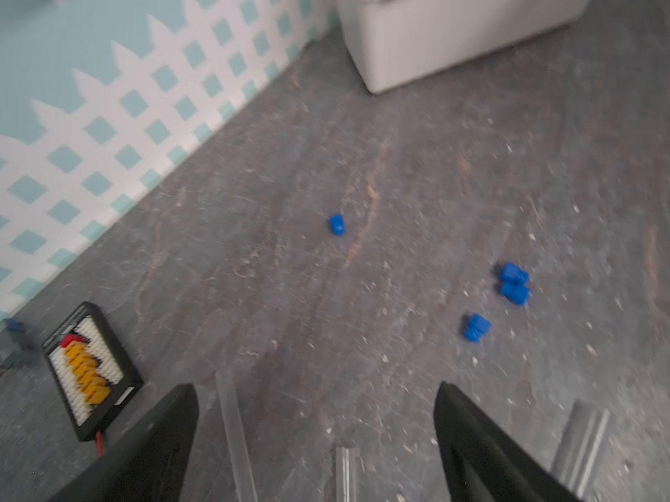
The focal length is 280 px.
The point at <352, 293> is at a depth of 12in.
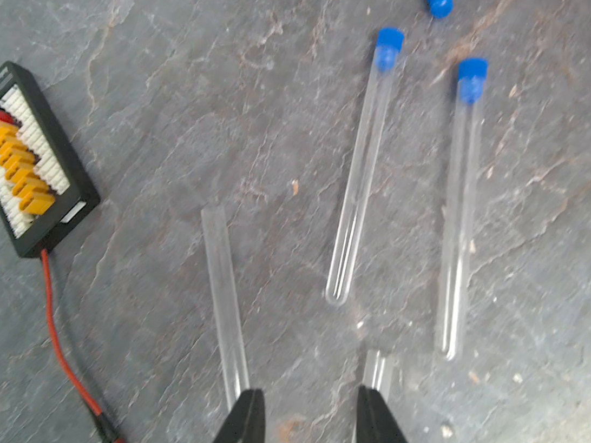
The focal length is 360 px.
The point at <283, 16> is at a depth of 10in.
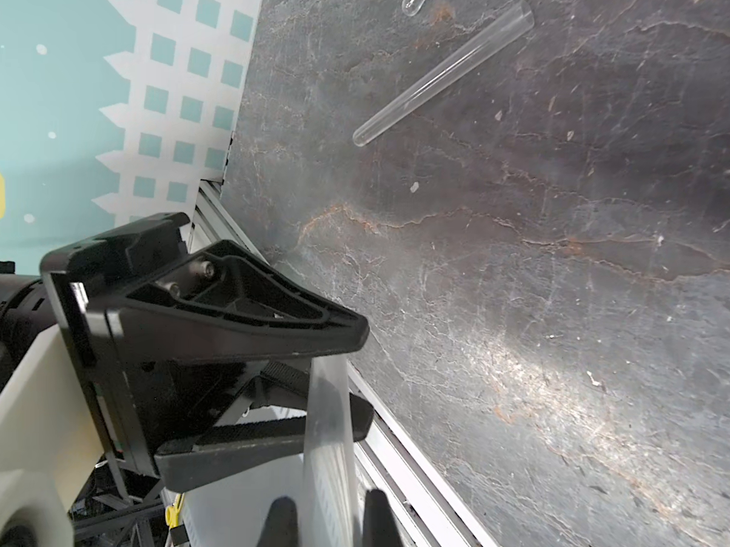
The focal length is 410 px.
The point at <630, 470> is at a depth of 8in.
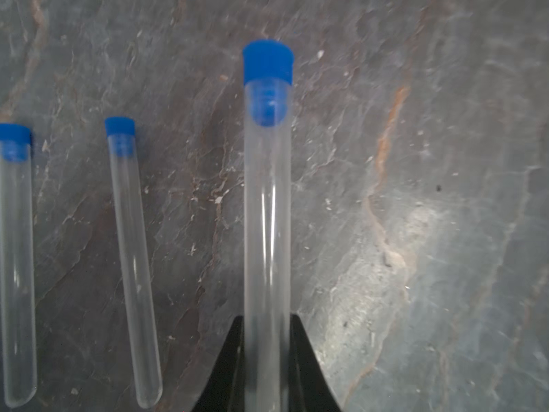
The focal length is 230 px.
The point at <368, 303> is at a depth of 5in.
